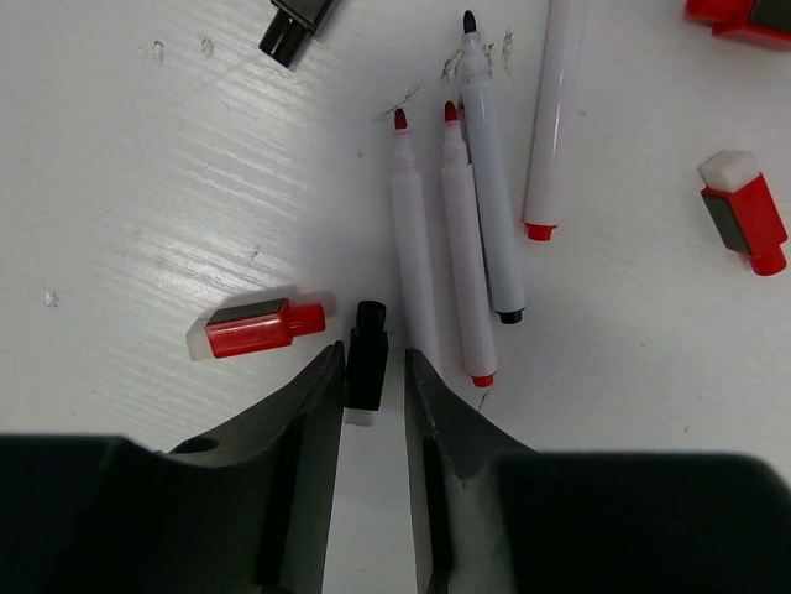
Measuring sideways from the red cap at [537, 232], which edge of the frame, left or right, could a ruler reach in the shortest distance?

right

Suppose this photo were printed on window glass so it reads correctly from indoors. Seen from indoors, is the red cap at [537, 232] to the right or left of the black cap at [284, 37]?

right

